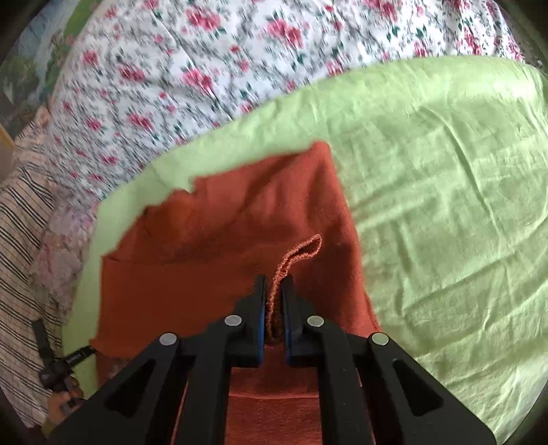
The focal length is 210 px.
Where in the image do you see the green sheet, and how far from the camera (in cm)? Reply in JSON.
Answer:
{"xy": [445, 205], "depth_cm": 12.3}

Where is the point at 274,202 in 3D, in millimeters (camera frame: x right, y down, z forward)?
(2, -21, 188)

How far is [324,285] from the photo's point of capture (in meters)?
0.136

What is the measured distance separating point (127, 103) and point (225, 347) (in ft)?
1.323

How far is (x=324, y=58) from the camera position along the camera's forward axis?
0.208m

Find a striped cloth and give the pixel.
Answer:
(24, 240)

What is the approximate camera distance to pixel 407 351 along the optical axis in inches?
3.87

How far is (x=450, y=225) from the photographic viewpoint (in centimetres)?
11.7

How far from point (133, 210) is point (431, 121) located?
510 millimetres

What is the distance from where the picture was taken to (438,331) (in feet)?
0.301

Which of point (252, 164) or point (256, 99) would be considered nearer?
point (252, 164)

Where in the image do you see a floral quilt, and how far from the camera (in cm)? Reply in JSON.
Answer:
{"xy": [206, 68], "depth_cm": 23.4}

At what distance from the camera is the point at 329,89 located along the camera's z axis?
0.212 meters

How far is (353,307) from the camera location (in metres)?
0.118

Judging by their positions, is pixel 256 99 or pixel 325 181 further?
pixel 256 99

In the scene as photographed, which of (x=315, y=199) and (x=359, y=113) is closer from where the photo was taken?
(x=315, y=199)

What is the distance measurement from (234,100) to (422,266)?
0.313m

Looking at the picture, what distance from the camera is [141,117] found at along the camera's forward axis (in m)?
0.289

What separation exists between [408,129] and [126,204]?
52.0cm

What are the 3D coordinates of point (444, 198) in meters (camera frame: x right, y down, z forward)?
(0.137, -0.022, 0.126)
